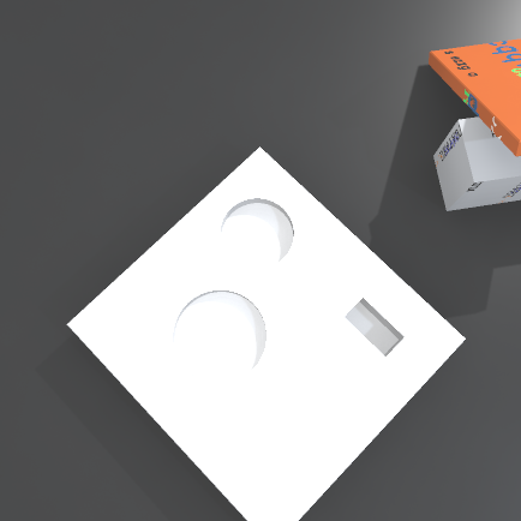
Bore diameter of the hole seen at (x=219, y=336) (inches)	1.7
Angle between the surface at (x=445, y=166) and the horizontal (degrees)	90
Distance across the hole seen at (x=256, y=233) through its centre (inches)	1.4
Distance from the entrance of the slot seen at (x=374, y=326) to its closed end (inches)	0.5
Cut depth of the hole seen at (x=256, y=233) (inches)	0.3
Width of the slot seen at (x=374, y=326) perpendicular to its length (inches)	0.5
